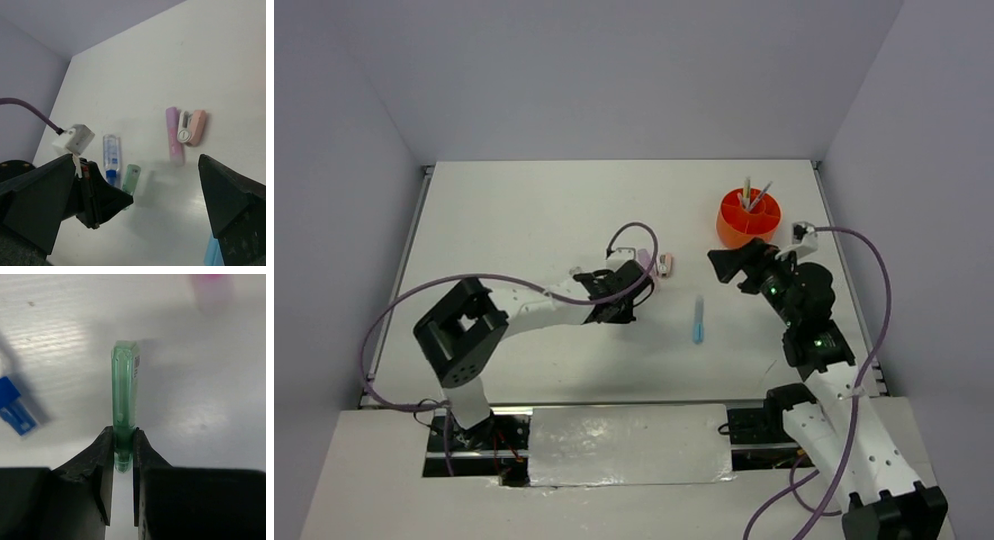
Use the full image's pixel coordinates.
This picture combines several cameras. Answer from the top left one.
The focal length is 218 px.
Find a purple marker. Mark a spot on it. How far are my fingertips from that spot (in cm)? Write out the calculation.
Where the fingertips would meet: pixel (136, 159), depth ≈ 14.9 cm
Purple marker: pixel (173, 136), depth ≈ 40.2 cm
Forward = object depth - fingertip depth = 40.2 - 14.9 = 25.3 cm
Right of the fingertips ≈ 5.9 cm
Down from the fingertips ≈ -1.0 cm
Distance = √(forward² + right² + down²) = √(25.3² + 5.9² + (-1.0)²) = 26.0 cm
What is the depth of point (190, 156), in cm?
37.9
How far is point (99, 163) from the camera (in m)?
0.538
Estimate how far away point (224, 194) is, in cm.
10.2
